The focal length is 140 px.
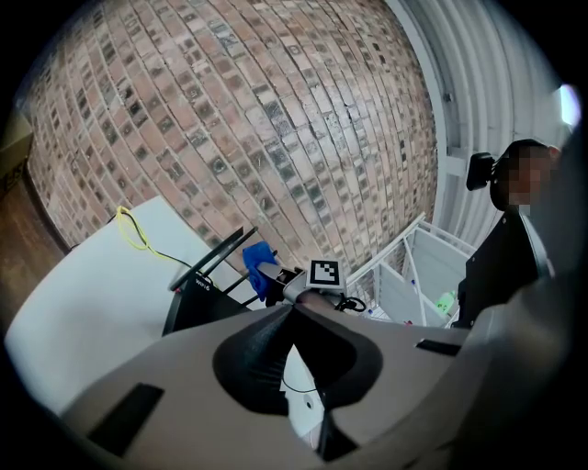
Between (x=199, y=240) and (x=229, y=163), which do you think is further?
(x=199, y=240)

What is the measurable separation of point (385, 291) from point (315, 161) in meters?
1.218

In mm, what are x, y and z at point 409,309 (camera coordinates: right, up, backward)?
(847, -563, -762)

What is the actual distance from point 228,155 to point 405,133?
0.943m

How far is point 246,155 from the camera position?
16.12 inches

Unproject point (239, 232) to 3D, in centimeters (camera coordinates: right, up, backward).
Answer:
(-9.6, 0.1, -23.8)

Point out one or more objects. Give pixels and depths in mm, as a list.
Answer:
- router (197, 304): 241 mm
- cloth (255, 265): 321 mm

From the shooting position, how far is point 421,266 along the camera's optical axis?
1.026 metres

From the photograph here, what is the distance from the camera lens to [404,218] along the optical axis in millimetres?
891

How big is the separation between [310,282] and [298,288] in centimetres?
2.4

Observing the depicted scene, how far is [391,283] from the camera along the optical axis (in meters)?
0.862

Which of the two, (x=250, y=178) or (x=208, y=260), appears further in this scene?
(x=250, y=178)

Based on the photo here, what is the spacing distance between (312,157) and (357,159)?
0.232 metres

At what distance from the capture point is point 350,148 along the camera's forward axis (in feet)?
1.693

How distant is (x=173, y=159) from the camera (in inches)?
12.87

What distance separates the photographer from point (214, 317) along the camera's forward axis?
10.20 inches

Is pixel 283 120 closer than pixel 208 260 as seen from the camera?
No

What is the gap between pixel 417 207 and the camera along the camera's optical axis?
0.910 m
